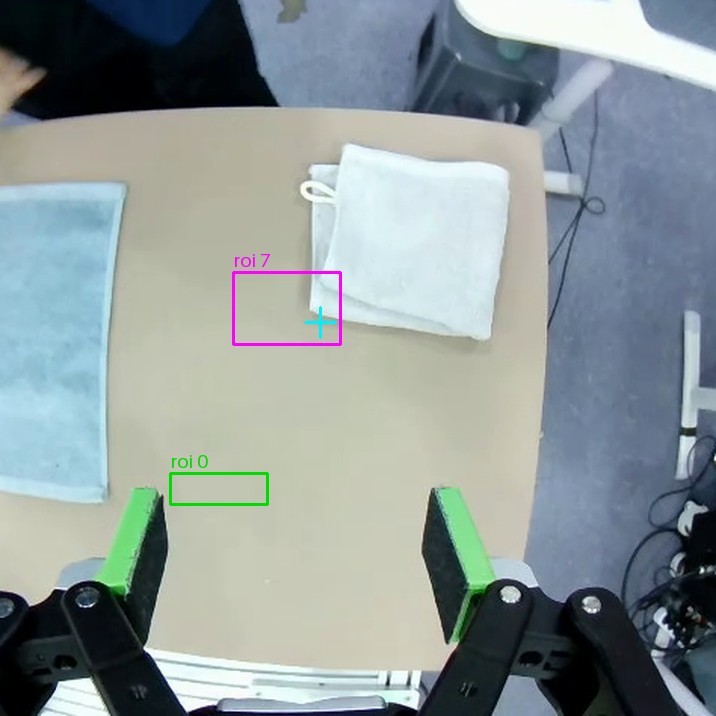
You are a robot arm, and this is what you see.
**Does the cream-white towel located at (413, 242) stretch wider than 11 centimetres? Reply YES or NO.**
YES

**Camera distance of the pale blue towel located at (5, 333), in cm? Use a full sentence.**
From where the picture was taken, the pale blue towel located at (5, 333) is about 56.3 centimetres away.

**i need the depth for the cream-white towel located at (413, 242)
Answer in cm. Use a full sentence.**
From where the picture was taken, the cream-white towel located at (413, 242) is about 49.7 centimetres away.

